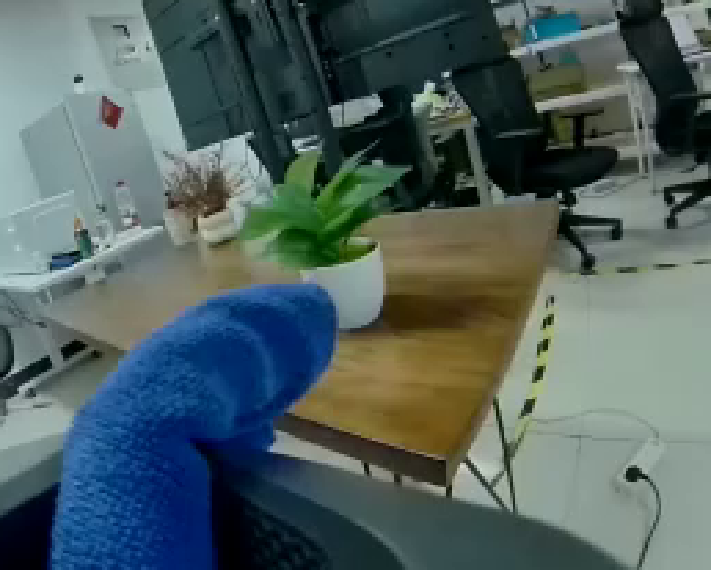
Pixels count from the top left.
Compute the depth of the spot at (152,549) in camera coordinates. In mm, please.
64 mm.
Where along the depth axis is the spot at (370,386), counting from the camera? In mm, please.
411 mm.
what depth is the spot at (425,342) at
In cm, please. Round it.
46 cm.
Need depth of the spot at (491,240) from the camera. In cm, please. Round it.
67 cm.
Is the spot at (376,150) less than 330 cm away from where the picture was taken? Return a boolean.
True
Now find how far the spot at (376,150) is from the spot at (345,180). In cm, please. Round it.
190 cm.
